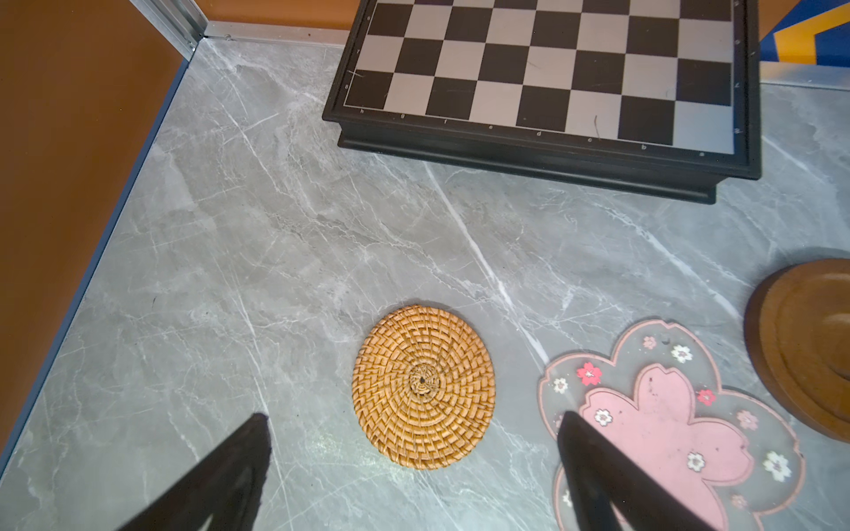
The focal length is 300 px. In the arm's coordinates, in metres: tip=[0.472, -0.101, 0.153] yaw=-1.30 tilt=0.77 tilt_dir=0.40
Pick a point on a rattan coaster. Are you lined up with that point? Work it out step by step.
Rattan coaster: at (423, 386)
Spot straight below the gripper: (432, 389)
Gap right in the image ≈ -0.007 m
Gap up in the image ≈ 0.002 m
Image right, in the arm's axes = (cos(yaw), sin(yaw)) = (cos(-1.30), sin(-1.30)) = (0.267, -0.964)
Image up, in the arm's axes = (-sin(yaw), cos(yaw)) = (0.964, 0.267)
Move = gap right * image right + gap up * image up = -0.007 * (0.267, -0.964) + 0.002 * (0.964, 0.267) = (0.000, 0.007) m
Goal = tip + move = (0.472, -0.101) + (0.000, 0.007) = (0.472, -0.094) m
Length of the move = sqrt(0.000^2 + 0.007^2) = 0.007 m
Lined up (within 0.02 m)? 0.007 < 0.02, so yes
